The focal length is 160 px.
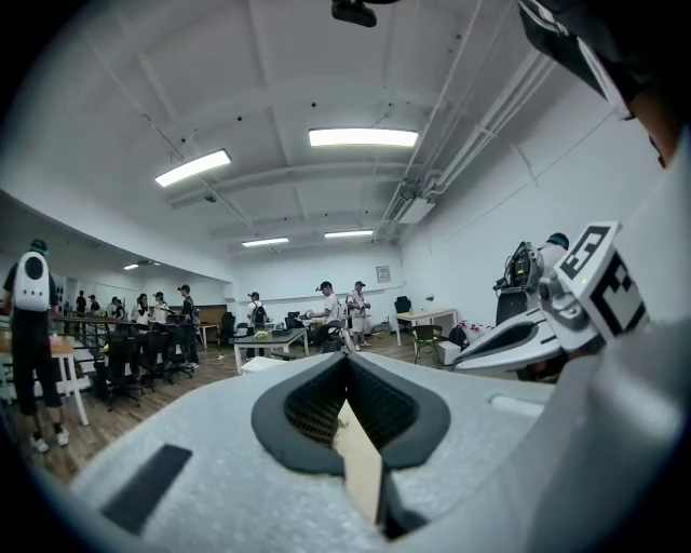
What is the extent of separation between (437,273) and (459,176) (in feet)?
6.799

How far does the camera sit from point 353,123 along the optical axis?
6.362 feet

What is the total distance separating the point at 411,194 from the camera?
2924 mm

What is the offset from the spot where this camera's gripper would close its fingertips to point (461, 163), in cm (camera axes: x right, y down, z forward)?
(167.8, -164.2, 172.9)

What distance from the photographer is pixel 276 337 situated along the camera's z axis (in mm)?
2125

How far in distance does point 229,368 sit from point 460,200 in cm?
549.0

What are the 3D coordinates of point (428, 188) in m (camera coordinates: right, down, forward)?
(1.450, -1.484, 2.546)

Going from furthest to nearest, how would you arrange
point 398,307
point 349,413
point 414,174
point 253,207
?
point 398,307, point 253,207, point 414,174, point 349,413

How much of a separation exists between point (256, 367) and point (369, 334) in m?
4.256

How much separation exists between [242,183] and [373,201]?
287.2 centimetres

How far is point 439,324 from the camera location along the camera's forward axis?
125.23 inches

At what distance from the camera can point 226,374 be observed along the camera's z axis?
2.290 metres

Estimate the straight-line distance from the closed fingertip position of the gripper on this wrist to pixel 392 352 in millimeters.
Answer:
3626

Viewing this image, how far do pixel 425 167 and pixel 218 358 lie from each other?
20.031 ft

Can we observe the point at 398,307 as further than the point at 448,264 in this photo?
Yes

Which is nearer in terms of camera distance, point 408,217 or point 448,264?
point 448,264

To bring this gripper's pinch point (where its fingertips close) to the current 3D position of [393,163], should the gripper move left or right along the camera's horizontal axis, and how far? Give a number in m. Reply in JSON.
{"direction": "right", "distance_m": 0.835}

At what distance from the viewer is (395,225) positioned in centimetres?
420.4

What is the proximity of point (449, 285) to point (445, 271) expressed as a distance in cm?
31.9

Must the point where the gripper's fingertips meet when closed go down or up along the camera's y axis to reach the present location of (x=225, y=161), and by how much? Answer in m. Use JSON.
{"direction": "up", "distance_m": 1.326}

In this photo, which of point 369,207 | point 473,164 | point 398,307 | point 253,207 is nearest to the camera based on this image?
point 473,164

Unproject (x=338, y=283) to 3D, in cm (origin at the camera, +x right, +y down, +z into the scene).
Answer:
(-25.0, 36.7, 509.0)

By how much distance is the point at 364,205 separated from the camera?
12.894ft

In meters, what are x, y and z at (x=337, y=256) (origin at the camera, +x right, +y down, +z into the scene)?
(-0.292, -0.495, 5.226)

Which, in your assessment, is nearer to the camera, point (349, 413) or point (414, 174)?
point (349, 413)

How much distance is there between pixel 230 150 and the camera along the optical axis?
1953mm

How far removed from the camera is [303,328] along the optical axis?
3.045 meters
